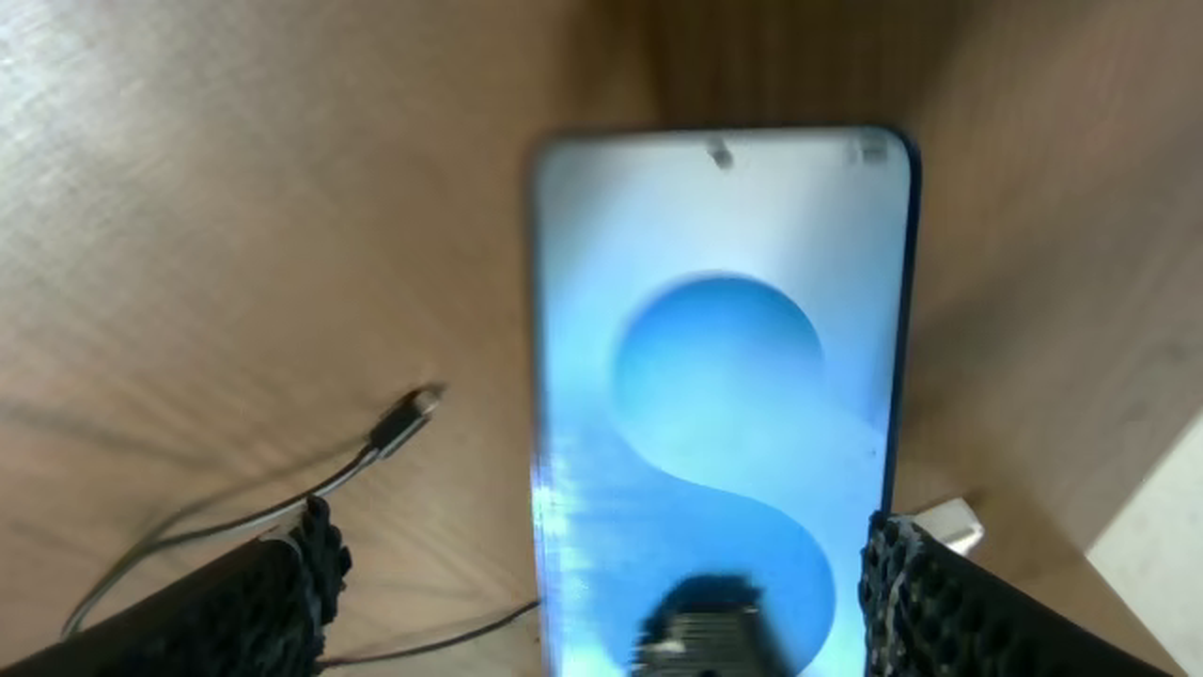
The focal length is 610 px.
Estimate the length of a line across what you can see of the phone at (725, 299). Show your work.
Real size ≈ 9.0 cm
Endpoints: (725, 130), (725, 576)
Apparent size = 576 - 130 = 446 px
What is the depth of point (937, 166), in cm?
21.1
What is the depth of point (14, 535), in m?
0.223
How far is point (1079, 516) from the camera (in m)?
0.634
